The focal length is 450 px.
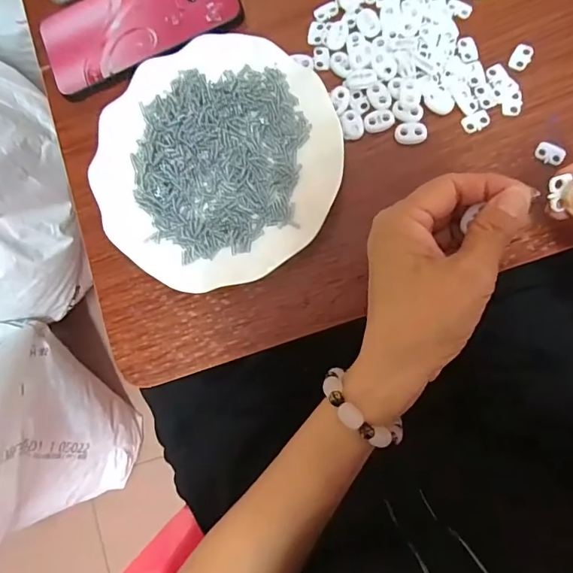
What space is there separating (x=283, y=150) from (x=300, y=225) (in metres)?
0.062

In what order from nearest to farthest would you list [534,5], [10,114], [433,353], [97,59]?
[433,353], [534,5], [97,59], [10,114]

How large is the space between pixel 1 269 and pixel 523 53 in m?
0.669

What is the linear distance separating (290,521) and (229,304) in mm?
154

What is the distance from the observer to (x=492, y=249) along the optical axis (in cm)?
22.2

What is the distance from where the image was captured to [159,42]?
1.197 ft

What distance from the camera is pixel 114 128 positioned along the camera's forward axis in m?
0.349

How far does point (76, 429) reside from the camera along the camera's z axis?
72.9 cm

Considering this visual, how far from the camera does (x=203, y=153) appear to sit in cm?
34.5

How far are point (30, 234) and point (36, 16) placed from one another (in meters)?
0.336

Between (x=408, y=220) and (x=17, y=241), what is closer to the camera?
(x=408, y=220)

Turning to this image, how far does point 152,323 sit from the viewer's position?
0.350 metres

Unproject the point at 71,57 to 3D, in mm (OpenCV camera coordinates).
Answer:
(-178, -190, 373)

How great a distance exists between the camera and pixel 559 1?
0.328m

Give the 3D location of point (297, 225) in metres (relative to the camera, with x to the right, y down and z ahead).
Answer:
(0.008, -0.044, 0.323)

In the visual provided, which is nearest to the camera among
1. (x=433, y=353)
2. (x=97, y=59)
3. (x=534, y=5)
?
(x=433, y=353)

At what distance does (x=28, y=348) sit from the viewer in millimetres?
677

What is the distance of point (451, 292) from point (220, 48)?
10.33 inches

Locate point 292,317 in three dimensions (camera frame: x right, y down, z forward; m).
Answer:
(0.004, 0.023, 0.333)

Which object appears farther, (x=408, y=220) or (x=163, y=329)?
(x=163, y=329)

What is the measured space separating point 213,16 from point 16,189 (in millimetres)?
405

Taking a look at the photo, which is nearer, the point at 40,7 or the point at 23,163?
the point at 40,7

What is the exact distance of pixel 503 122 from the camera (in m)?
0.325
